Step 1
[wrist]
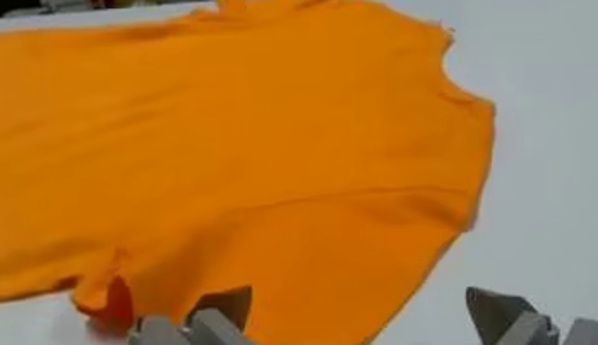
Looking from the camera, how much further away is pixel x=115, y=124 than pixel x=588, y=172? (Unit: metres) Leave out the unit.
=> 0.118
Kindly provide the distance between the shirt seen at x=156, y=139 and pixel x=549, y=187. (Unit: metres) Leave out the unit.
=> 0.264
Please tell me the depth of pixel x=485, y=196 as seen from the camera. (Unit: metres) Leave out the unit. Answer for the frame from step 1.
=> 0.315
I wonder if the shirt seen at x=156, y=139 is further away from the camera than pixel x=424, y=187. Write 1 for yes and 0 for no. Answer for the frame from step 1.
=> 1
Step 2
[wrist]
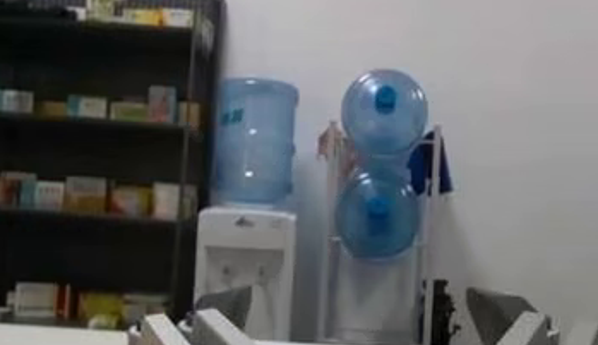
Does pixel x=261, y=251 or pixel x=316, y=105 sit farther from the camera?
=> pixel x=316, y=105
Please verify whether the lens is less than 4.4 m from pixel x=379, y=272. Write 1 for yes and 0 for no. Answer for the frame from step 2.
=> 1
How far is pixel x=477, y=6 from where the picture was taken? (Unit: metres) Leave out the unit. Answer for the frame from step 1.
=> 0.594
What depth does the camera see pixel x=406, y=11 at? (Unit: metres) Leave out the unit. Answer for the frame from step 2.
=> 2.105
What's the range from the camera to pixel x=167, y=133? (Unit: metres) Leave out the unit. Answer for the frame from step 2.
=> 2.043
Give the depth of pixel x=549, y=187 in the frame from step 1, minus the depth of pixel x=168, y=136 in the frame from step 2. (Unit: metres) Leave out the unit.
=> -1.821
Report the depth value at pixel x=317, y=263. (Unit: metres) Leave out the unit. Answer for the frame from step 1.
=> 0.278
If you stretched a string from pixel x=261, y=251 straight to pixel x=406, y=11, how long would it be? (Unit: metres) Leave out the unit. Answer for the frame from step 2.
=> 1.058
